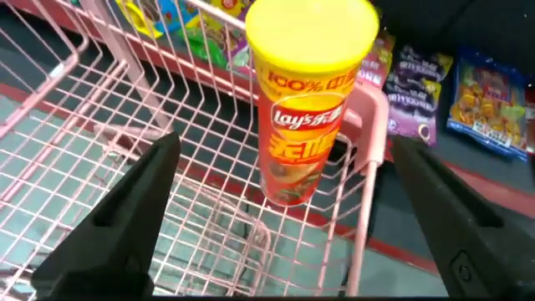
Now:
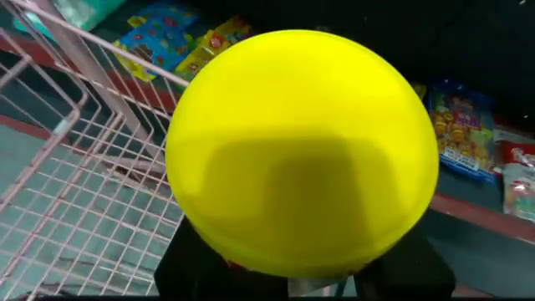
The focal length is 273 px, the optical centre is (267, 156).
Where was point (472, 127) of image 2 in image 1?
[503, 102]
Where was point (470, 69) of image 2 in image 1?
[502, 41]
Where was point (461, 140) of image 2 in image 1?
[491, 116]
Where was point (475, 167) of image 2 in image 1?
[506, 143]
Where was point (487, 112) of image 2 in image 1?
[519, 88]
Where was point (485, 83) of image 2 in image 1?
[518, 57]
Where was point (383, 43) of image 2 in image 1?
[408, 12]
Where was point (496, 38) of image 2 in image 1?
out of view
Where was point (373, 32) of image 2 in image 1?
out of view
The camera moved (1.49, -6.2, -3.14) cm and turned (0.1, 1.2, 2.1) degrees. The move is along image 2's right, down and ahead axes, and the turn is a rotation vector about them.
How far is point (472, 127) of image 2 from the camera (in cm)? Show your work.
Match in image 1: (503, 102)
Lens distortion: small
With the camera's turn undone = (503, 102) rotated by (-0.1, -1.2, -2.1) degrees = (491, 95)
Parallax in y = 95 − 127 = -32 px
Pixels from centre = 95 − 156 = -61 px
Depth = (focal length × move down − pixels from centre × move ahead) / parallax = (273 × (-6.2) − (-61) × (-3.14)) / (-32) = (-1692.6 − 191.54) / (-32) = -1884.14 / (-32) = 58.9 cm
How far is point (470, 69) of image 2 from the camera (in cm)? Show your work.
Match in image 1: (502, 41)
Lens distortion: small
With the camera's turn undone = (502, 41) rotated by (-0.1, -1.2, -2.1) degrees = (488, 35)
Parallax in y = 35 − 69 = -34 px
Pixels from centre = 35 − 156 = -121 px
Depth = (focal length × move down − pixels from centre × move ahead) / parallax = (273 × (-6.2) − (-121) × (-3.14)) / (-34) = (-1692.6 − 379.94) / (-34) = -2072.54 / (-34) = 61.0 cm
